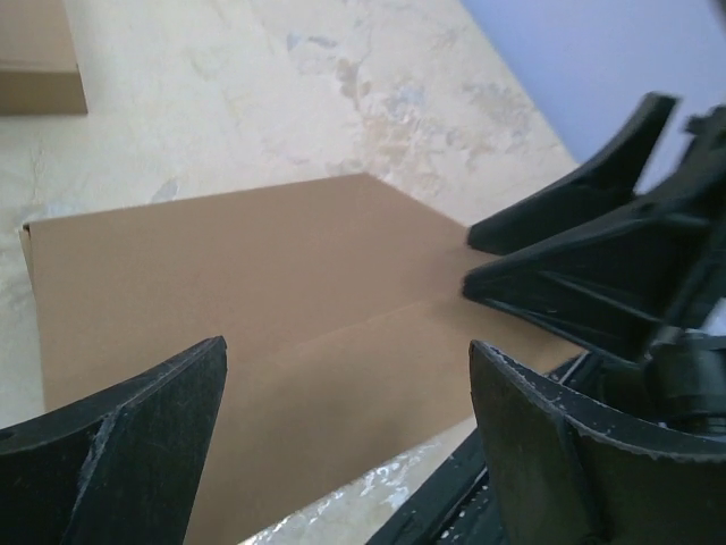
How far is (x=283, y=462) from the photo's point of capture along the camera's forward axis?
0.16m

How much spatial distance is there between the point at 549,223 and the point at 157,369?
0.698 ft

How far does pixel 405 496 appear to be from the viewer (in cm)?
37.0

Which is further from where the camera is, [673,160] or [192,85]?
[673,160]

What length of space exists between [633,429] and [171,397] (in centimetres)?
9.9

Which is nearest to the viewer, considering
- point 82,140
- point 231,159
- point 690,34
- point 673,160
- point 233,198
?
point 233,198

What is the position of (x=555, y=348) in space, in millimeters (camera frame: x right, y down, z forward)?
(92, 36, 219)

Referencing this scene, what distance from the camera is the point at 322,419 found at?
173 millimetres

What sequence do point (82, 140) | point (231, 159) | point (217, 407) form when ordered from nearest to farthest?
point (217, 407) < point (82, 140) < point (231, 159)

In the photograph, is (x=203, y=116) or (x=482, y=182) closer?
(x=203, y=116)

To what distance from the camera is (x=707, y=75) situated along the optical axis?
0.54 meters

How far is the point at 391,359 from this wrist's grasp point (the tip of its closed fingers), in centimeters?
5.6

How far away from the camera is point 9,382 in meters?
0.28

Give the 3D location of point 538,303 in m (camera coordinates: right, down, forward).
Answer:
(0.076, 0.012, 0.200)

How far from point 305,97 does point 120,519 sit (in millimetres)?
458

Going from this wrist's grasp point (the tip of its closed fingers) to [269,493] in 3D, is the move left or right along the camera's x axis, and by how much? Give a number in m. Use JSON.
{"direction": "left", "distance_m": 0.026}

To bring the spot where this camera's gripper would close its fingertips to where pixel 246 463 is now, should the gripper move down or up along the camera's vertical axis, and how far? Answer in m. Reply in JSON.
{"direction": "down", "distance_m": 0.041}

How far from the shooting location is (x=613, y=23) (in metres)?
0.58

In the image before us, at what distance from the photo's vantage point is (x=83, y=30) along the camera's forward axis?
39.1 cm

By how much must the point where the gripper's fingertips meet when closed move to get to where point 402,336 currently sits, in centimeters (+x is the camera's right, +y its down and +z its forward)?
(2.3, 0.4, 6.2)

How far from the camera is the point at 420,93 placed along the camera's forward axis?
21.88 inches

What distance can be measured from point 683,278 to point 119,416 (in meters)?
0.19

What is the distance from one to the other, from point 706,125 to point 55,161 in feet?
1.38

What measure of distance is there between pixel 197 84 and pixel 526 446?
1.452 ft

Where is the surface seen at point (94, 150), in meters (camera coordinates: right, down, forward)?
(-0.226, -0.103, 0.359)

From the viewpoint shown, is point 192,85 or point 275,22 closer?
point 192,85

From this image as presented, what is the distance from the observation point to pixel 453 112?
1.874ft
